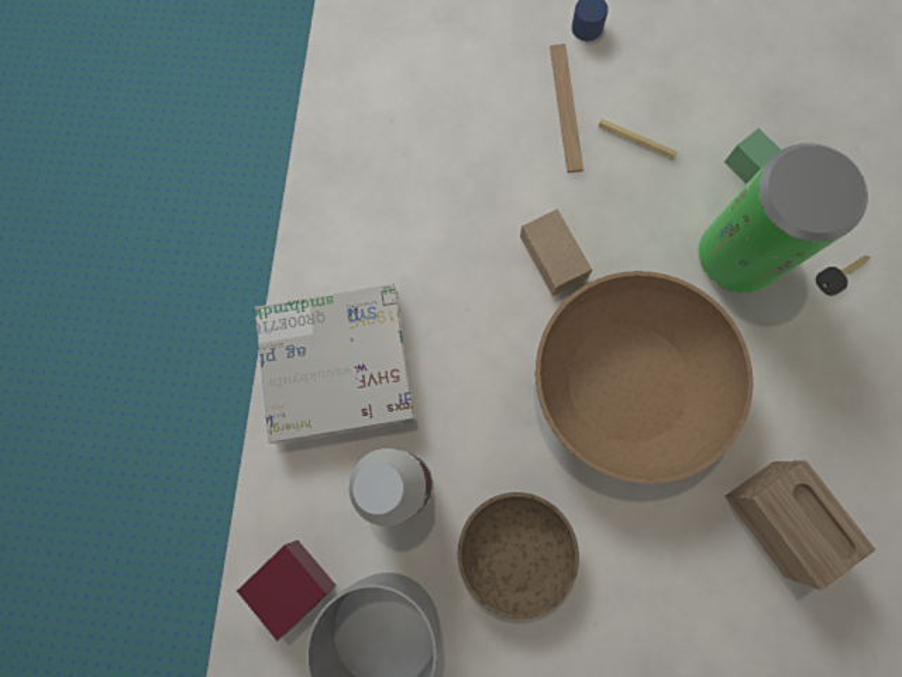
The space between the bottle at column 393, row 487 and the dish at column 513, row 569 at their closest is 3.1cm.
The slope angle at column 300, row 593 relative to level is 0°.
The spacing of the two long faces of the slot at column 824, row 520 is 1.4cm.
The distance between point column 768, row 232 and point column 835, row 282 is 14.1cm.
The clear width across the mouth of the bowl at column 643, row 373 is 14.4cm.
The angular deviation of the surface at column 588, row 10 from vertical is 90°.
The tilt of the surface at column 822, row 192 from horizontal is 0°.
